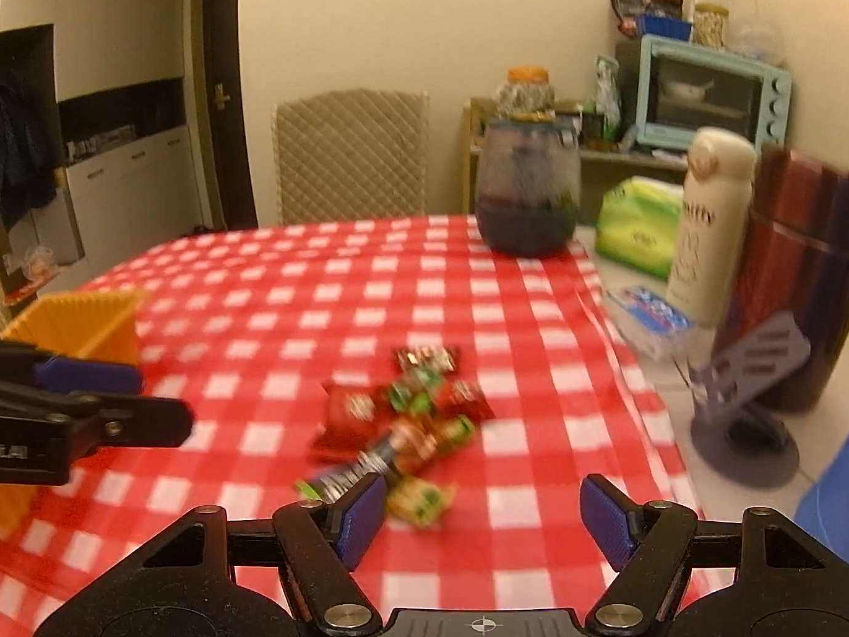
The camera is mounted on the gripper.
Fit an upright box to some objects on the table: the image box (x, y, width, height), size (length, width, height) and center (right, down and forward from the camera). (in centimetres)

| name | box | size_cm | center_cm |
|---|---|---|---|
| wrapped candy | [387, 476, 68, 53] | [3.3, 2.4, 1.6] | [-0.4, 9.9, 23.4] |
| wrapped candy | [433, 379, 63, 46] | [3.7, 2.8, 1.6] | [2.6, 5.7, 30.3] |

